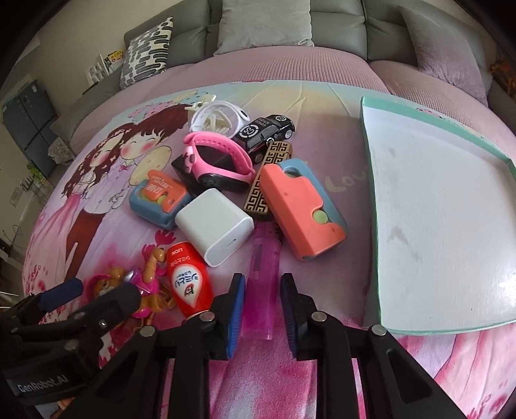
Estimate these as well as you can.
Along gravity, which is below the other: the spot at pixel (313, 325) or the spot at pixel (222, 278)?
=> The spot at pixel (222, 278)
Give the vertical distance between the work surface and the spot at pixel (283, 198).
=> ~26 millimetres
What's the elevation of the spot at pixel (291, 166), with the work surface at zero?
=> ~26 millimetres
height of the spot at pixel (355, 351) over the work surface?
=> ~41 millimetres
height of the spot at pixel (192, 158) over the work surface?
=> ~43 millimetres
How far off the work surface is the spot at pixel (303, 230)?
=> ~21 millimetres
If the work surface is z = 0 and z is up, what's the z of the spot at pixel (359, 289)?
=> ~0 millimetres
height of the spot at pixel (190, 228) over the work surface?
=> ~22 millimetres
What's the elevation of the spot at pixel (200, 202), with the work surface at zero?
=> ~22 millimetres
